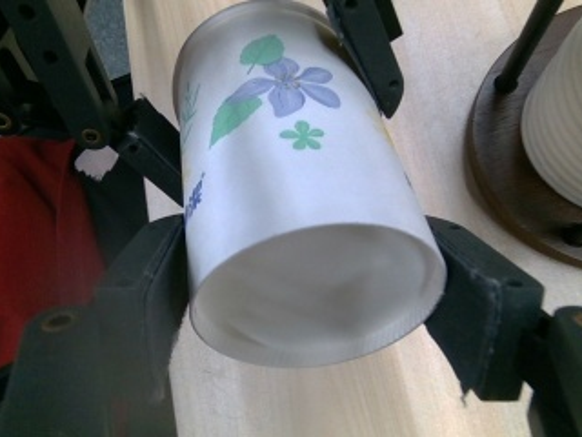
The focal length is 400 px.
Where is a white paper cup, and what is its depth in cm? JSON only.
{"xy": [319, 268], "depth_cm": 6.7}
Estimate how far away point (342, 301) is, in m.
0.075
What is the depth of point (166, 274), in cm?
6.9
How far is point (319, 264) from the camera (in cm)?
6.6
